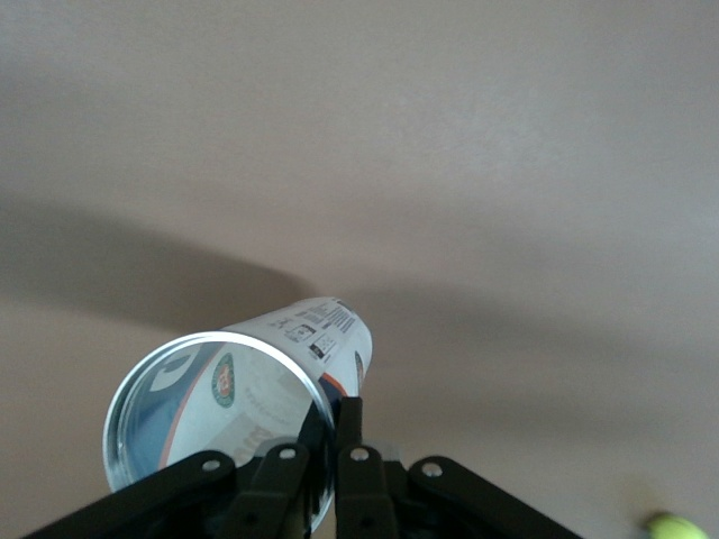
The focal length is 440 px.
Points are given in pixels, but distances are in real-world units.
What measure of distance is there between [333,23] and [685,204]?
394 millimetres

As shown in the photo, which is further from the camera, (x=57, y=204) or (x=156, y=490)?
(x=57, y=204)

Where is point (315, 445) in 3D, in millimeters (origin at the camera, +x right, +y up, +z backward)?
(-14, -50, -128)

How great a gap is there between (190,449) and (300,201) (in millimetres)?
215

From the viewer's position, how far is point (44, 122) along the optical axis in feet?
0.953

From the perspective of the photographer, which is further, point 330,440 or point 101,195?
point 101,195

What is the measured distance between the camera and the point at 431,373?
440mm

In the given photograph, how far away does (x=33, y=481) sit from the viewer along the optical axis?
0.378m

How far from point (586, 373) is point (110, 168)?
50.9 cm

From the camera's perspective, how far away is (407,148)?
1.168 ft

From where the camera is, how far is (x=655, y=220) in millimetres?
443

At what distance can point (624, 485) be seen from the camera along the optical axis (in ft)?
1.916

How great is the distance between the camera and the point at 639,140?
405mm

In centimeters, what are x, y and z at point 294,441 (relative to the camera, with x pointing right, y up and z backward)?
(-2.0, -4.9, -12.7)

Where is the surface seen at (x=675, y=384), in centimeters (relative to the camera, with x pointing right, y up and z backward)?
(39.0, -13.7, -53.7)

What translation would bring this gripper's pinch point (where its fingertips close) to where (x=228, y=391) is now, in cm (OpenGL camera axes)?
(-5.7, 0.3, -5.4)

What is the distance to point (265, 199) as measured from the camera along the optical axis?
34.3 centimetres

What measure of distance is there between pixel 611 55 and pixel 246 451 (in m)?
0.416

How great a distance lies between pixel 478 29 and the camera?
337 millimetres

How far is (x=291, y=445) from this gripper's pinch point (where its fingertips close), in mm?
44

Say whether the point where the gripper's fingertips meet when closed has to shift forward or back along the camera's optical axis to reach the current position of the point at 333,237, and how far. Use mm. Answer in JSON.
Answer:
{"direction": "forward", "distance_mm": 202}

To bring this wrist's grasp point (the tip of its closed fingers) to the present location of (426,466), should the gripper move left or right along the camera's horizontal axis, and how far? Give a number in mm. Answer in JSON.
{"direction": "right", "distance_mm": 27}

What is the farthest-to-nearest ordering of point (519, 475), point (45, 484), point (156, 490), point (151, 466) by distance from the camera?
point (519, 475) → point (45, 484) → point (151, 466) → point (156, 490)

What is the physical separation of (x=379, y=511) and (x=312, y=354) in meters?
0.082

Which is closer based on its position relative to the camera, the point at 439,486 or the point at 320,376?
the point at 439,486

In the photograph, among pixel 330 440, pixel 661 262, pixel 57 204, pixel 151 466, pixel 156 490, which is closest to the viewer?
pixel 156 490

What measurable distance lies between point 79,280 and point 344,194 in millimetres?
215
